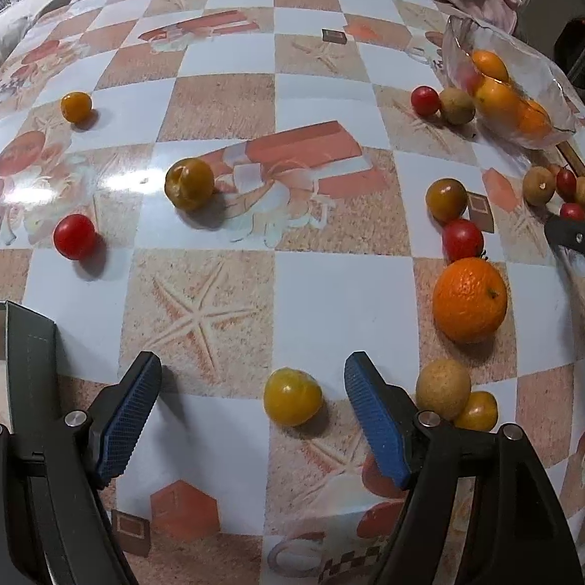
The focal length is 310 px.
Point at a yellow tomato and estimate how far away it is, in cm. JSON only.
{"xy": [292, 395], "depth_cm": 10.1}
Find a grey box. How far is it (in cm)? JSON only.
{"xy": [30, 358], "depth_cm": 10.2}
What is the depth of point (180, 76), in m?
0.18
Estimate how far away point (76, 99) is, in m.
0.15
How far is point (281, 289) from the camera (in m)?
0.13
